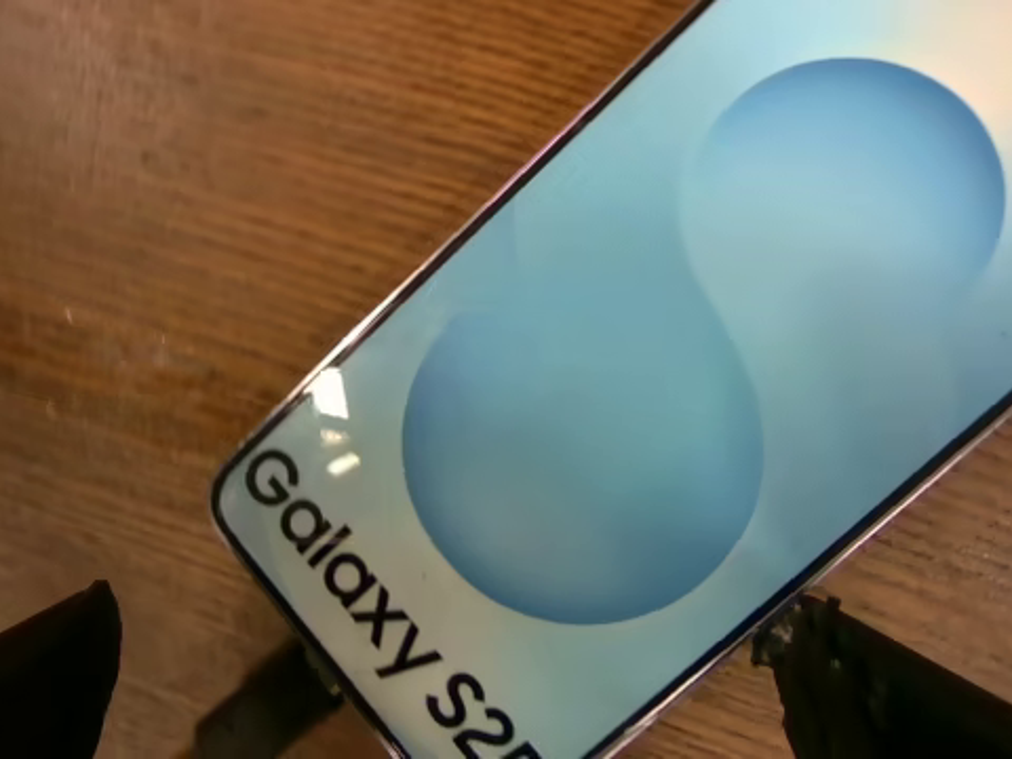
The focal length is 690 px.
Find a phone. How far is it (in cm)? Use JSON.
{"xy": [795, 264], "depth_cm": 9.9}
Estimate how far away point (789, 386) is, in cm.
9.9
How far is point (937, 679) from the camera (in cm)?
6.8
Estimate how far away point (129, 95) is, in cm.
11.5
